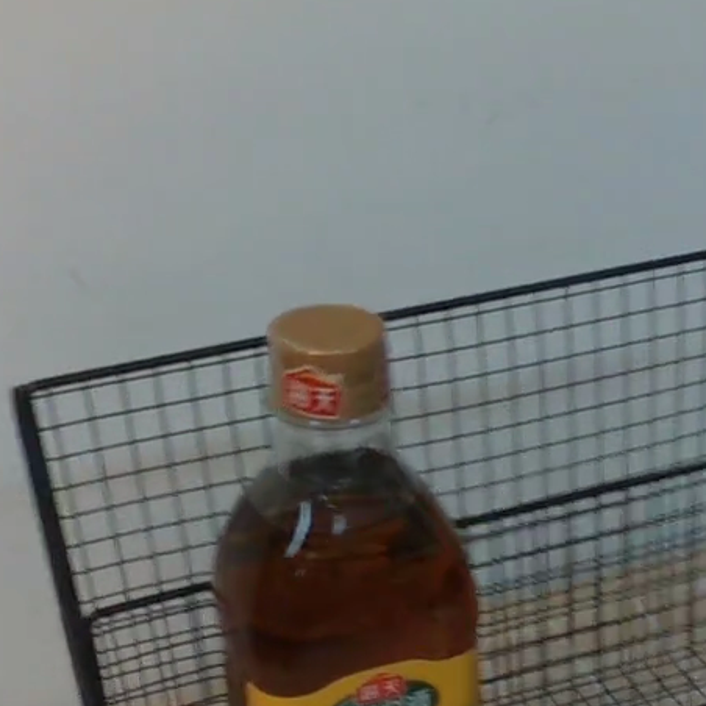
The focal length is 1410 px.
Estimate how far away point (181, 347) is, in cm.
62.8
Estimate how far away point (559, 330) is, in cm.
67.6
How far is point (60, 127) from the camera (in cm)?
56.2
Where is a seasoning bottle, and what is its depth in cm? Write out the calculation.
Position in the image: (344, 578)
Edge pixels: (213, 579), (463, 546)
Span in pixels = sqrt((463 - 213)^2 + (579 - 546)^2) = 252 px
Actual span: about 7.5 cm
Depth = focal length * actual span / span in pixels = 1410 * 7.5 / 252 = 42.0 cm
